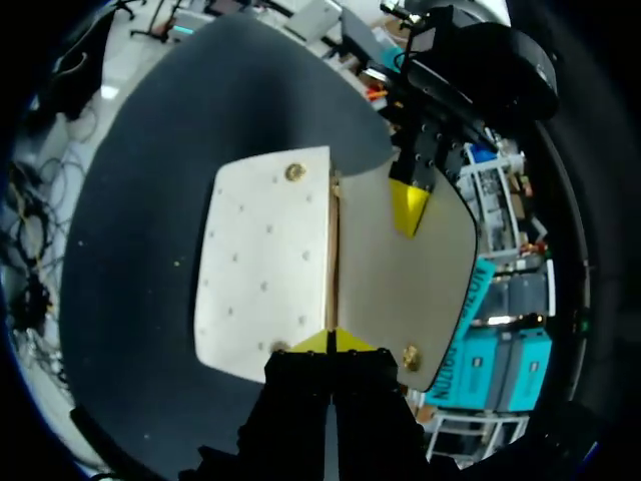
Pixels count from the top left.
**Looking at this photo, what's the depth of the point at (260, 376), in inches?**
About 5.6 inches.

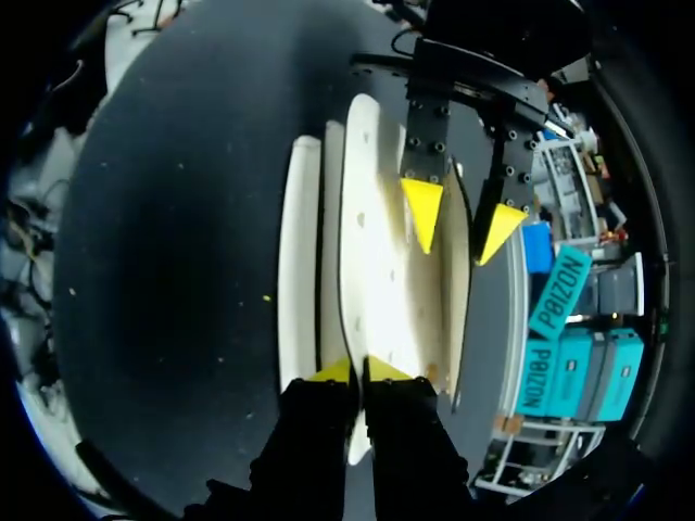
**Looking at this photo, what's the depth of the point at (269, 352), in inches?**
About 4.9 inches.

